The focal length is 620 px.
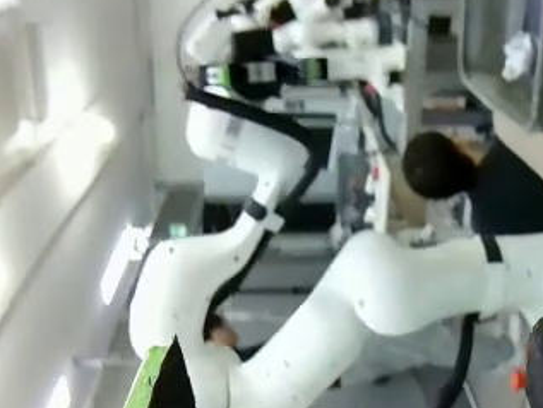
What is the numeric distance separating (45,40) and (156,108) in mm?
2160

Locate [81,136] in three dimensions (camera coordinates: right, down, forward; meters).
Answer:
(-1.224, -0.423, 3.900)

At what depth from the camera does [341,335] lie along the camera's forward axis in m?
0.818

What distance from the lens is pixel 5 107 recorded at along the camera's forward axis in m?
2.872

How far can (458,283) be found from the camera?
2.724 feet

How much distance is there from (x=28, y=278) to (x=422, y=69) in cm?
221.9

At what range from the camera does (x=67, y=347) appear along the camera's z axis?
3631 mm

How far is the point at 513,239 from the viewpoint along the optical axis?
0.879 m

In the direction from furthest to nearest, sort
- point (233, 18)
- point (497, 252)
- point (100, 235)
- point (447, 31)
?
1. point (100, 235)
2. point (447, 31)
3. point (497, 252)
4. point (233, 18)

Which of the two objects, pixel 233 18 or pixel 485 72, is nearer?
pixel 233 18

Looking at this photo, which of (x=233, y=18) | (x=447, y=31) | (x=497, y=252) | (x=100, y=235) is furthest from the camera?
(x=100, y=235)

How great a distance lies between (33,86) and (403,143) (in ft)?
6.548

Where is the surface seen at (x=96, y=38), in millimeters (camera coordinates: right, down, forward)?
(-1212, -1114, 4102)

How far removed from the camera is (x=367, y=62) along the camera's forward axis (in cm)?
221.5

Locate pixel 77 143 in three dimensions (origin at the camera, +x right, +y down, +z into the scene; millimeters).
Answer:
(-1222, -372, 3825)

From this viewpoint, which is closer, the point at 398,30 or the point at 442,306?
the point at 442,306

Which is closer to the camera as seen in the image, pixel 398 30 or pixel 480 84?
pixel 480 84

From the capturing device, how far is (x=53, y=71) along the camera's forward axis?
3418 millimetres

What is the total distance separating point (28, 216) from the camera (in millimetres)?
3133

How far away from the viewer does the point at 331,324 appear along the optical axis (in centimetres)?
82.0

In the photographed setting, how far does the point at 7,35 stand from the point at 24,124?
471mm

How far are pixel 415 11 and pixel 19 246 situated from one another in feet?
7.244

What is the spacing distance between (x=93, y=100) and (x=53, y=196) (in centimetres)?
86.8
